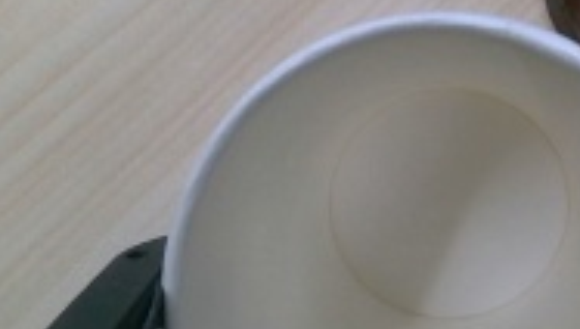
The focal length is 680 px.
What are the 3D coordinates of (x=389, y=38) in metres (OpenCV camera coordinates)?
(0.012, -0.014, 0.078)

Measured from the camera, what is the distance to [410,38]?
0.260ft

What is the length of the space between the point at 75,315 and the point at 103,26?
0.518 ft

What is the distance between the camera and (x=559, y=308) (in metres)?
0.10

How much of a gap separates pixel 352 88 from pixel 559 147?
0.03 m

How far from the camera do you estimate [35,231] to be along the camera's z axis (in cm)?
19.7

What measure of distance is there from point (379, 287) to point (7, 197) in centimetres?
12.7

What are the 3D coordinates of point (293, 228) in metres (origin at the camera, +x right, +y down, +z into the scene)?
(0.001, 0.010, 0.103)

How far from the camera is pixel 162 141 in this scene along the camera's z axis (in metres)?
0.20

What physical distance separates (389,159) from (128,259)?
0.142ft

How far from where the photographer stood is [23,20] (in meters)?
0.22

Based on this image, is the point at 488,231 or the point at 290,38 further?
the point at 290,38

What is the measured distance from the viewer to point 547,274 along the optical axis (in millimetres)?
109

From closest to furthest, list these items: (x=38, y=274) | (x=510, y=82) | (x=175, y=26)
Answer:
(x=510, y=82)
(x=38, y=274)
(x=175, y=26)

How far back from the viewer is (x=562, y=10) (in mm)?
195

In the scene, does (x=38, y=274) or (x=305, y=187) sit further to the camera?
(x=38, y=274)

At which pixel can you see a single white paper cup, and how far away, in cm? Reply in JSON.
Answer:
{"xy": [451, 311], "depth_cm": 11.8}

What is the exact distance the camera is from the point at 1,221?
0.20 metres
